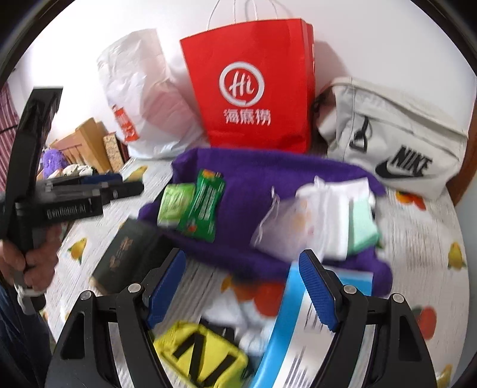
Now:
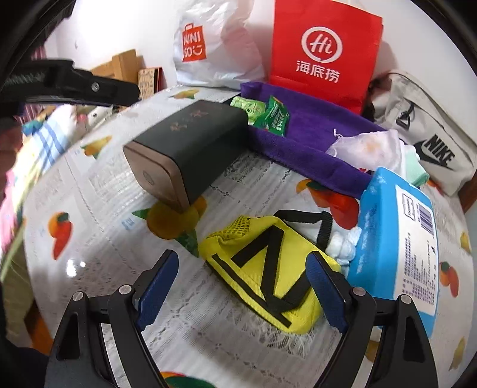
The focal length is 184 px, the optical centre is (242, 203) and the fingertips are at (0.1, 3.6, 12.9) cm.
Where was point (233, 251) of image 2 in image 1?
[170, 351]
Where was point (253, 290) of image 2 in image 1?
[185, 375]
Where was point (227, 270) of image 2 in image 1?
[170, 362]
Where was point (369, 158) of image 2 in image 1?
[298, 237]
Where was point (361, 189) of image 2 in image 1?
[285, 277]
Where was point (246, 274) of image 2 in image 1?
[180, 364]
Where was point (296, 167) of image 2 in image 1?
[220, 265]
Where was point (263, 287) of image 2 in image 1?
[190, 373]
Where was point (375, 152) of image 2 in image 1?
[305, 227]
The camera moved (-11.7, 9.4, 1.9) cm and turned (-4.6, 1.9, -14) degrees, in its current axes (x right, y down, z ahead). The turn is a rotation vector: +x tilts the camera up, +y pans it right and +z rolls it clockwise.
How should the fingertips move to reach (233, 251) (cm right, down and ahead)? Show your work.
Same point in image 1: (170, 351)
Lens distortion: too large to triangulate
Estimated depth ~ 13.6 cm
Right of the camera ~ -0.7 cm
Down from the camera ~ 3.7 cm
From the fingertips = (right, down, depth) - fingertips = (-0.7, 3.7, 13.6) - (0.1, 3.6, 12.9) = (-0.8, 0.1, 0.7) cm
Would closing now pinch that exact spot? maybe
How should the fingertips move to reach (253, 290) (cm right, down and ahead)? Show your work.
Same point in image 1: (185, 375)
Lens distortion: too large to triangulate
Estimated depth ~ 11.8 cm
Right of the camera ~ 0.8 cm
Down from the camera ~ 6.1 cm
From the fingertips = (right, down, depth) - fingertips = (0.8, 6.1, 11.8) - (0.1, 3.6, 12.9) = (0.7, 2.5, -1.1) cm
Would closing now pinch that exact spot? no
